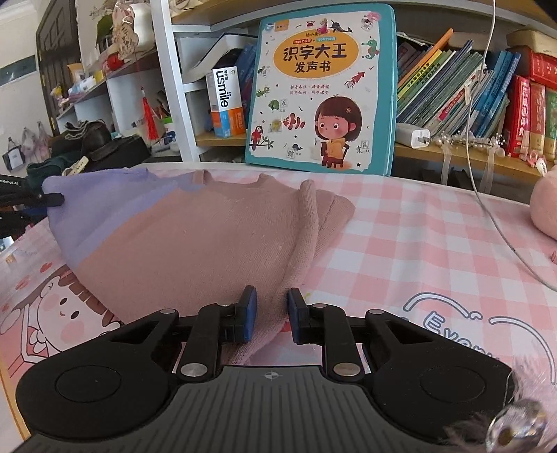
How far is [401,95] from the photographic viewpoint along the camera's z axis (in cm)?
34.1

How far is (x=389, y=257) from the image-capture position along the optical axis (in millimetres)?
202

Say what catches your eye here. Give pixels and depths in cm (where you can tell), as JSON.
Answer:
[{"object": "lavender sleeve", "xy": [100, 206]}, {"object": "pink plush toy", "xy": [544, 213]}, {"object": "bookshelf", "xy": [456, 155], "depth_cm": 28.7}, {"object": "thin cable", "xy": [478, 197]}, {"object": "pink checked cloth", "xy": [417, 244], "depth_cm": 21.0}, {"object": "pink knit sweater", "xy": [194, 237]}]

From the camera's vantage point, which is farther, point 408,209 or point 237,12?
point 237,12

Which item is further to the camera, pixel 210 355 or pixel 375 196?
pixel 375 196

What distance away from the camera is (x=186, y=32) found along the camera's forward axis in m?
0.428

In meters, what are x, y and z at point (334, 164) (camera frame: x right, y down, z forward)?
(0.092, -0.096, 0.355)

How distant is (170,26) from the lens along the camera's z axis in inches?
15.12

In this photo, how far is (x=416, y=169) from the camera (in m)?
0.344

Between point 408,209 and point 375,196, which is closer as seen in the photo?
point 408,209

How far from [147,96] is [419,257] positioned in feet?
3.259

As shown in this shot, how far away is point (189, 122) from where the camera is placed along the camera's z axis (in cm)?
50.9

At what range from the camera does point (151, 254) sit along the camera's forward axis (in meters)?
0.201

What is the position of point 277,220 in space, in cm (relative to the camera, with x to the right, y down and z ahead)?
(0.7, -1.0, 21.8)

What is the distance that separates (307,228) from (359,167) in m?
0.183

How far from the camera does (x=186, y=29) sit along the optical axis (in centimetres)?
41.9

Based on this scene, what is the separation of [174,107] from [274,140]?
0.824 ft

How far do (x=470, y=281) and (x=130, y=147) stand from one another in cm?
77.0
